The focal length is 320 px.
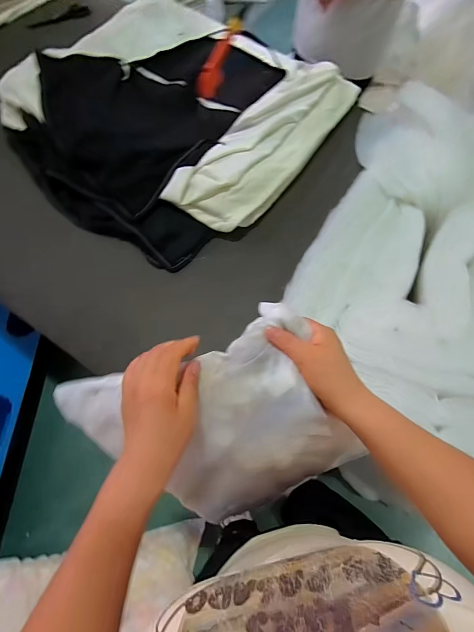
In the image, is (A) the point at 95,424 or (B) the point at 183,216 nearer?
(A) the point at 95,424

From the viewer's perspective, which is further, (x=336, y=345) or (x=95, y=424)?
(x=95, y=424)

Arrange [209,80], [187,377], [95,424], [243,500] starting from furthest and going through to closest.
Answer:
1. [209,80]
2. [243,500]
3. [95,424]
4. [187,377]

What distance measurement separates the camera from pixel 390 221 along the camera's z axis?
82.4 centimetres

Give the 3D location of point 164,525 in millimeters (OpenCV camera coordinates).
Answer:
(-258, 748, 1154)

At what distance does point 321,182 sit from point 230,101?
37.4cm

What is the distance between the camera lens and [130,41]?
1123mm

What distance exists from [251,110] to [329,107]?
0.26 meters

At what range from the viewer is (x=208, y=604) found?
0.769 ft

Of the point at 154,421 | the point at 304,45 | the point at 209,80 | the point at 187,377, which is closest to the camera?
the point at 154,421

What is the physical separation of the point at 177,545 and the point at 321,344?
1115 mm

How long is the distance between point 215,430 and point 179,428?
67mm

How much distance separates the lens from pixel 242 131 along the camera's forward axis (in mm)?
930

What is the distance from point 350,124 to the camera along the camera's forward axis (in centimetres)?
106.4

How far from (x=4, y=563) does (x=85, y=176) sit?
126.1cm

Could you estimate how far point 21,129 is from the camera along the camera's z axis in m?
0.94

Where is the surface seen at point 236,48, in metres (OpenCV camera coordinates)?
(-0.003, -0.965, 1.163)

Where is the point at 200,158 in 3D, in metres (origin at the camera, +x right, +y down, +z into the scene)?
(-0.093, -0.403, 0.823)

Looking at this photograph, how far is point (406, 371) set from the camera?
65.3 cm

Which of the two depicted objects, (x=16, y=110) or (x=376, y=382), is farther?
(x=16, y=110)

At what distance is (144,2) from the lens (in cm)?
113.9

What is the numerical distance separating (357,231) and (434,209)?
0.24m

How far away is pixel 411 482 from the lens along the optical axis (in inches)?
12.85
